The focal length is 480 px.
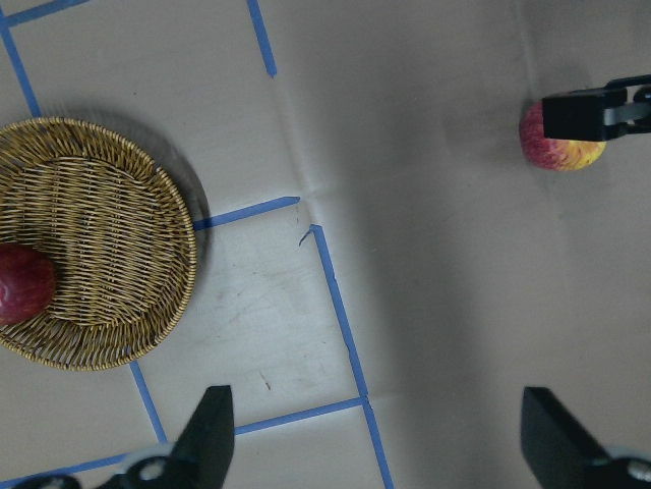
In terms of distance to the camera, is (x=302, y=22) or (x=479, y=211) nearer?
(x=302, y=22)

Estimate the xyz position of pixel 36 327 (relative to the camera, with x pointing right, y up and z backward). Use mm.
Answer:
(-317, -88, -503)

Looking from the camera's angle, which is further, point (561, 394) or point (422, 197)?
point (561, 394)

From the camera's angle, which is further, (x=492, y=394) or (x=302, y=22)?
(x=492, y=394)

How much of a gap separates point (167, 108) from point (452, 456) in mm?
499

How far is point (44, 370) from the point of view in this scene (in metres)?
0.534

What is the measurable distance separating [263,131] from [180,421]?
0.344m

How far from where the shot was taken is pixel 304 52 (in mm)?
451

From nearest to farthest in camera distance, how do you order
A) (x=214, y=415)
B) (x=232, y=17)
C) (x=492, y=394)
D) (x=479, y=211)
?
(x=214, y=415)
(x=232, y=17)
(x=479, y=211)
(x=492, y=394)

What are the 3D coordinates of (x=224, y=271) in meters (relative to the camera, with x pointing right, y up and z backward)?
(-0.117, -0.029, -0.506)

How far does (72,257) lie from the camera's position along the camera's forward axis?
495 mm

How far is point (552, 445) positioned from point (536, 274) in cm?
42.3

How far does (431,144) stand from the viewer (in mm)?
473

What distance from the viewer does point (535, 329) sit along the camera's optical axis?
52.4cm

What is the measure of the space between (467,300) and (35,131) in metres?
0.462

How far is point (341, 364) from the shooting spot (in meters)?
0.533

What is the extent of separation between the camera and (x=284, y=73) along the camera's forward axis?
1.495 ft

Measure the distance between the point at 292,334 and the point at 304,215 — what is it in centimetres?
13.4

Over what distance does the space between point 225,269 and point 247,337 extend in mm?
81

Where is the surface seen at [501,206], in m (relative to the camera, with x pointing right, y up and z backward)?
(0.172, 0.039, -0.489)

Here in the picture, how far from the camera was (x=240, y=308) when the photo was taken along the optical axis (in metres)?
0.516

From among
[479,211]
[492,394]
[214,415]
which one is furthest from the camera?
[492,394]

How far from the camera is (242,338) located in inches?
20.66
